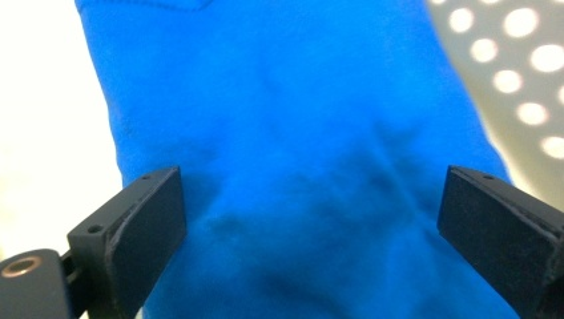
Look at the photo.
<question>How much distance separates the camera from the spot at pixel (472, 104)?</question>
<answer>Approx. 11.9 cm.</answer>
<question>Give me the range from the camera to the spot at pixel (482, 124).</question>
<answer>Approx. 11.9 cm.</answer>
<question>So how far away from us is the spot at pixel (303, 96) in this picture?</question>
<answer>Approx. 9.4 cm.</answer>
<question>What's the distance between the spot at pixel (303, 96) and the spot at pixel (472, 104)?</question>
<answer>Approx. 7.6 cm.</answer>
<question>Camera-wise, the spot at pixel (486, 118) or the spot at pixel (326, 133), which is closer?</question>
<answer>The spot at pixel (326, 133).</answer>
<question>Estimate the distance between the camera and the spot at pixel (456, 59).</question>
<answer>Approx. 12.3 cm.</answer>
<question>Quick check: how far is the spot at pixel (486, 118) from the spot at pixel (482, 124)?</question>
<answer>Approx. 0.6 cm.</answer>
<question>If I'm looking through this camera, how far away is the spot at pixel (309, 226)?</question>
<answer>Approx. 9.0 cm.</answer>
